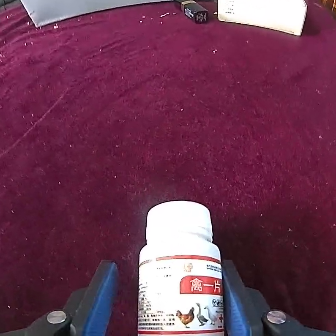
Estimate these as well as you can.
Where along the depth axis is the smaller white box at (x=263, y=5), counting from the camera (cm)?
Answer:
23.9 cm
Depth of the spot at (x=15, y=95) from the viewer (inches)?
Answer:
9.0 in
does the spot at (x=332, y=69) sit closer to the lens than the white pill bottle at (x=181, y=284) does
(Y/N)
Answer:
N
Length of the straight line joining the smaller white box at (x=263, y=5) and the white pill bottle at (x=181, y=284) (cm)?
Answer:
29.4 cm
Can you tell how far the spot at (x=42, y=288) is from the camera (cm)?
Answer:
12.1 cm
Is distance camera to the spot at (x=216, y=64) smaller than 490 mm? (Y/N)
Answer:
Y
